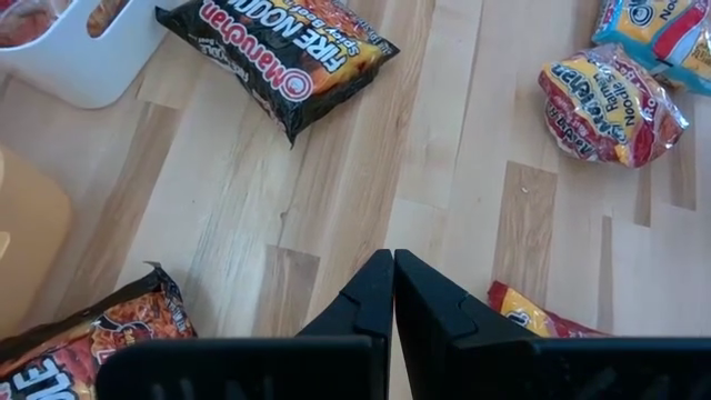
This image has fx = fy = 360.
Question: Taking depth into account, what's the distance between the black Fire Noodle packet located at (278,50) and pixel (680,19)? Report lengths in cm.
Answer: 34.9

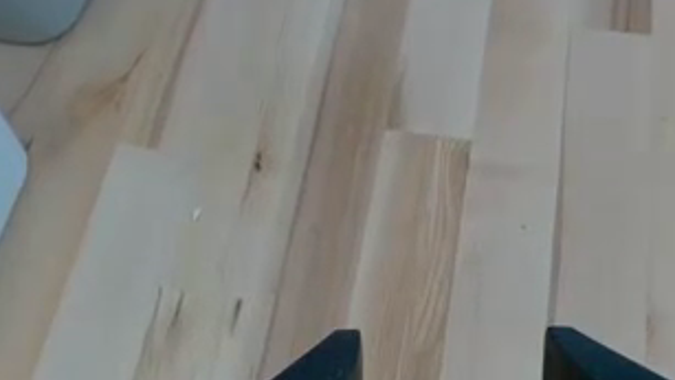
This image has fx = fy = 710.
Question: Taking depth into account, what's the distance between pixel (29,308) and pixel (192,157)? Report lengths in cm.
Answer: 10.4

